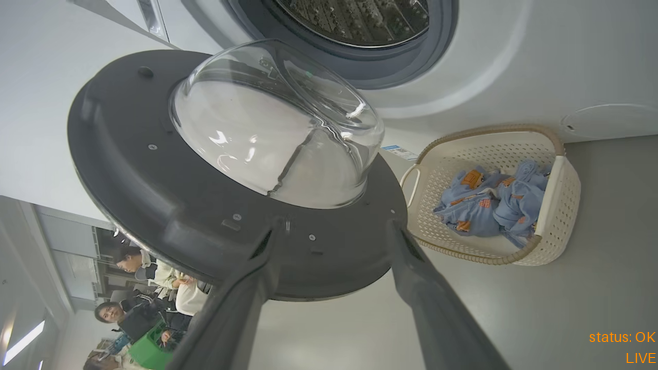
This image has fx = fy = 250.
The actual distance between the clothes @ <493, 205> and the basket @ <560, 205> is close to 12.4 cm.
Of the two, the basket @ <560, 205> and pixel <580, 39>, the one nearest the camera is pixel <580, 39>.
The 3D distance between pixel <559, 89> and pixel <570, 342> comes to 35.5 cm.
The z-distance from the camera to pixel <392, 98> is 48.2 cm.
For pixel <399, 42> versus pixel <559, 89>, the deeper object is pixel <399, 42>.
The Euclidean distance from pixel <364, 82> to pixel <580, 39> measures 29.6 cm.
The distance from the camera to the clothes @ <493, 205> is 44.4 cm.
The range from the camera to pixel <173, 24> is 43.4 cm.
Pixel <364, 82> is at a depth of 46.0 cm.
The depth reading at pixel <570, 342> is 34.9 cm.
